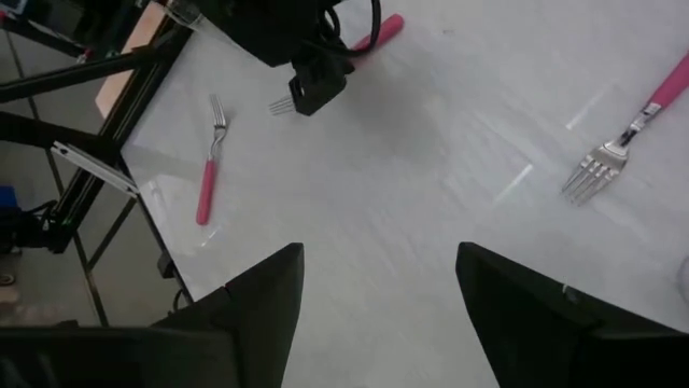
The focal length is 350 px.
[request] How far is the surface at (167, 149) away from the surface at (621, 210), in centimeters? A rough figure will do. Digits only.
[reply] 63
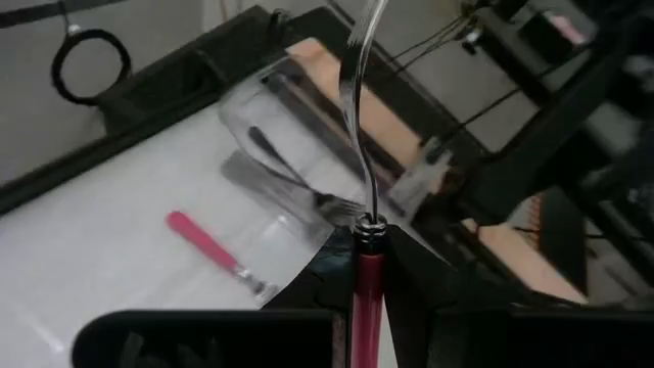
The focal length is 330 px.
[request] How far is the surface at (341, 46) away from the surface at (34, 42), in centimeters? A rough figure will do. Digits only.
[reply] 151
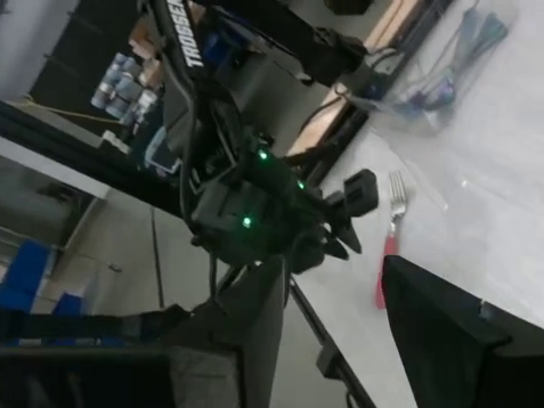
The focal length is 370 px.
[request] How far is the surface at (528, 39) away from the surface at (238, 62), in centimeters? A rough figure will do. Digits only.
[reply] 328
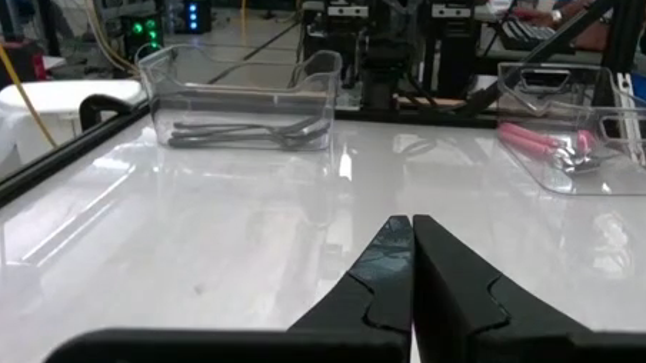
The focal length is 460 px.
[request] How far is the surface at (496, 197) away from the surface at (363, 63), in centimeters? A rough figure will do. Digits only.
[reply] 34
